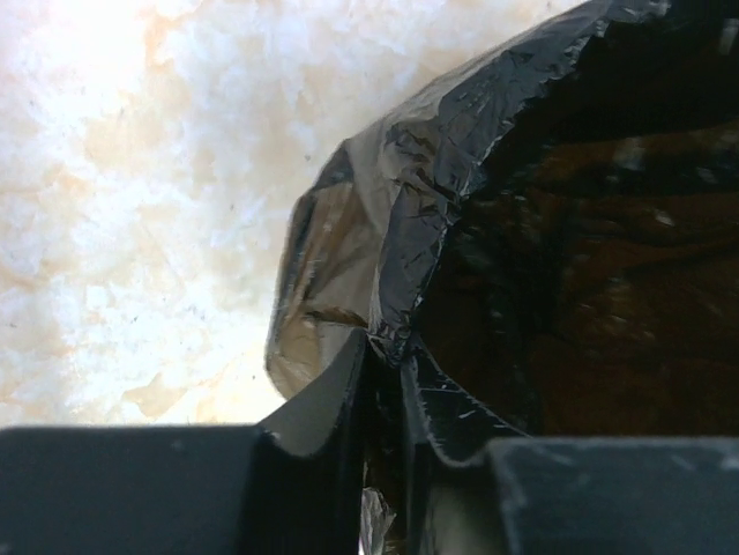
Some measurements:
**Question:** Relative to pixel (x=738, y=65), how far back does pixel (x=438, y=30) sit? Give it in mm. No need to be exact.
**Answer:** 202 mm.

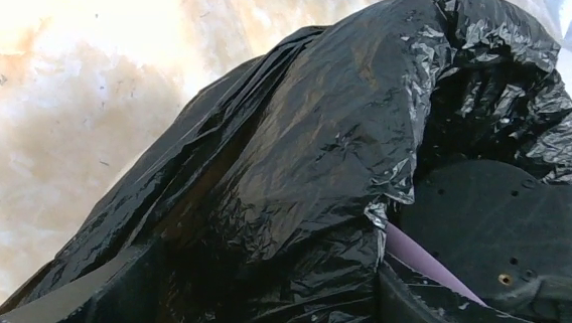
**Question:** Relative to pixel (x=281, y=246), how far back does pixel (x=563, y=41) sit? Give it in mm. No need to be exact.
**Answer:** 241 mm.

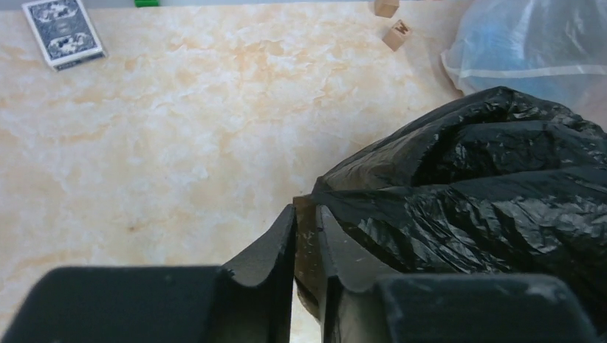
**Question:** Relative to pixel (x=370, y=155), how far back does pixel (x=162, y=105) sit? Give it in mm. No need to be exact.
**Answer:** 179 mm.

